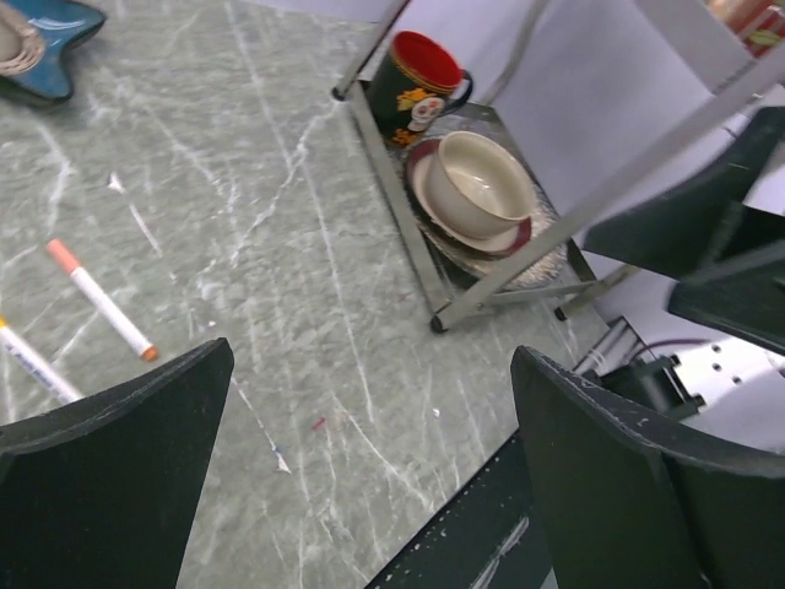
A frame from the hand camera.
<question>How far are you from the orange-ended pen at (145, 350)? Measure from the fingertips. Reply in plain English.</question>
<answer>29.2 centimetres.</answer>
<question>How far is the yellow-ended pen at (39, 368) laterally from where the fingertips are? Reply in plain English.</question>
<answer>Approximately 23.9 centimetres left.</answer>
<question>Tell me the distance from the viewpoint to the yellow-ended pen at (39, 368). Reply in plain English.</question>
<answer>Maybe 33.0 centimetres.</answer>
